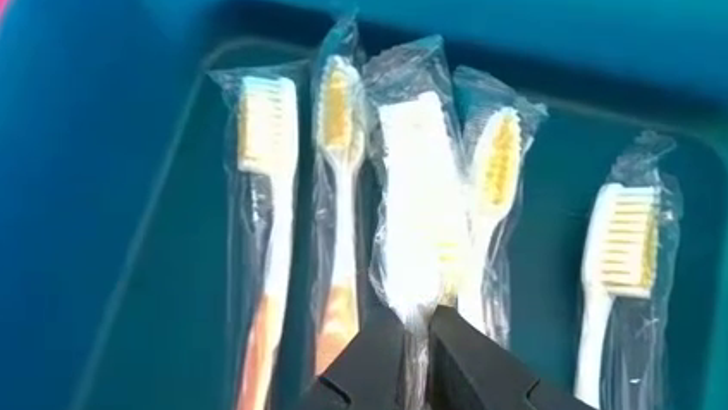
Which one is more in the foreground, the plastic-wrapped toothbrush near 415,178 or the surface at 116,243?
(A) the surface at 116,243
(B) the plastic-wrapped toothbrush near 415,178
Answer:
(B)
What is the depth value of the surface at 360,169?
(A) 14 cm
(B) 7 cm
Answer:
(A)
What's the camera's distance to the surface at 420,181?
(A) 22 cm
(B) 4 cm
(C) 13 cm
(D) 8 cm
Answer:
(C)
